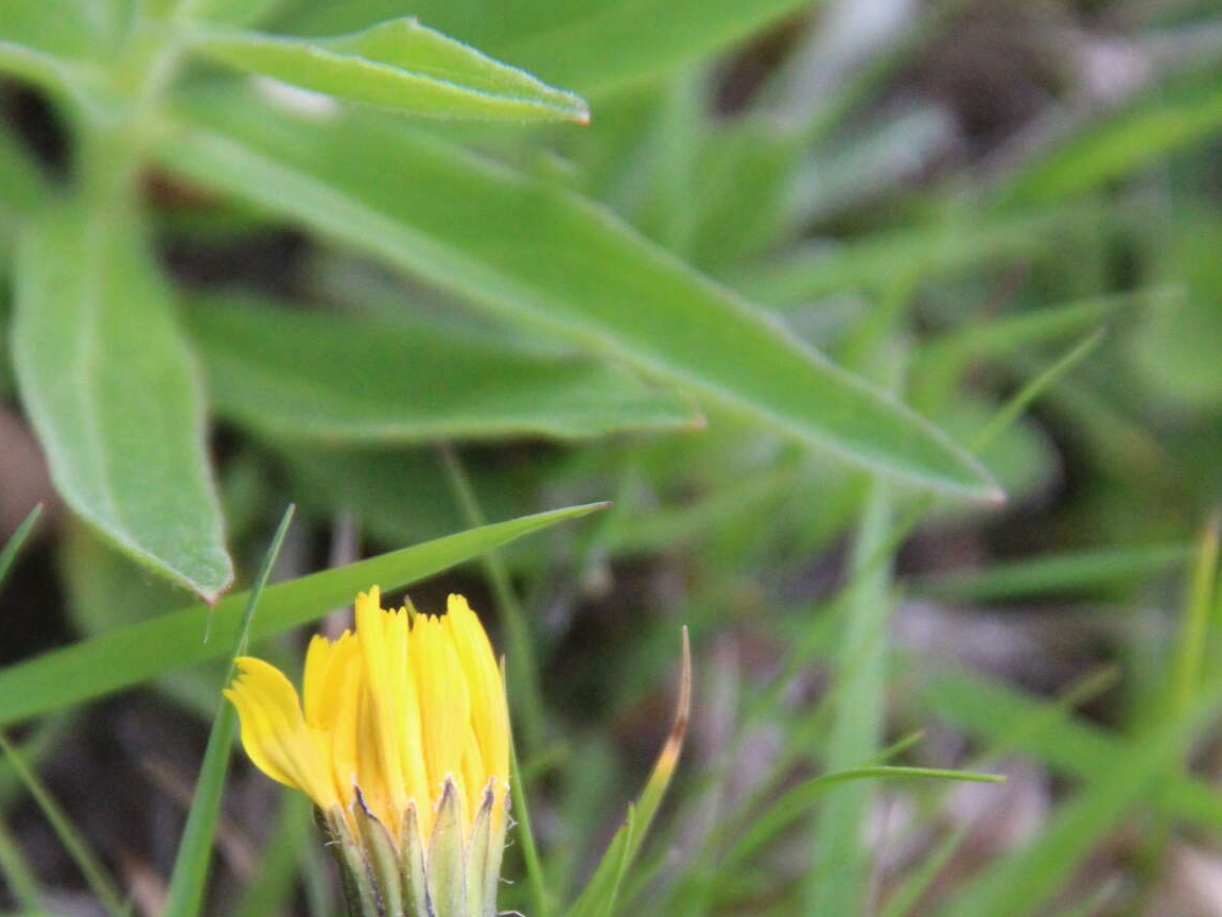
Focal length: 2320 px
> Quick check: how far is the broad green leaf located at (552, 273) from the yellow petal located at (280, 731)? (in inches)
1.8
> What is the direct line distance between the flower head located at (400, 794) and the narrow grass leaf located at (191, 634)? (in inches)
0.9
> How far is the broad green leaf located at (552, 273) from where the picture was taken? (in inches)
5.9
